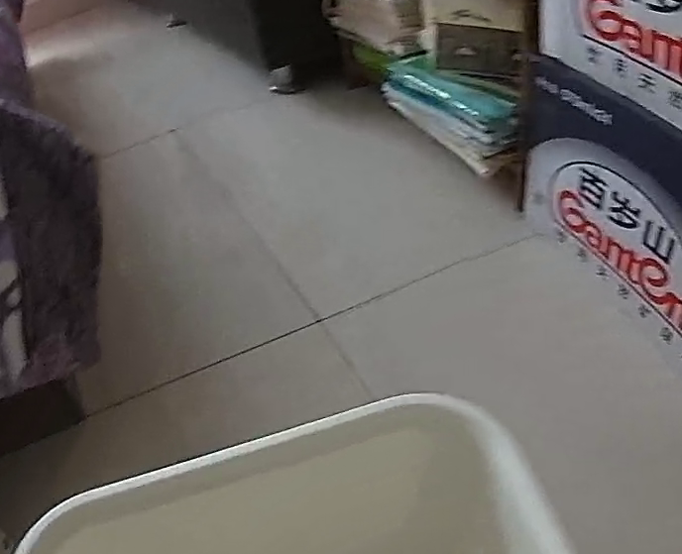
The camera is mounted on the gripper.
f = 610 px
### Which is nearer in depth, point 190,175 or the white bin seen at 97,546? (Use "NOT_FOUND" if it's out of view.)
The white bin seen at 97,546.

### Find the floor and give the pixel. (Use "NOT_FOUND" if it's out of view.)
298,252

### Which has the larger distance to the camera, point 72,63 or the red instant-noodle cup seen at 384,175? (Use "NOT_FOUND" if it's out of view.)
NOT_FOUND

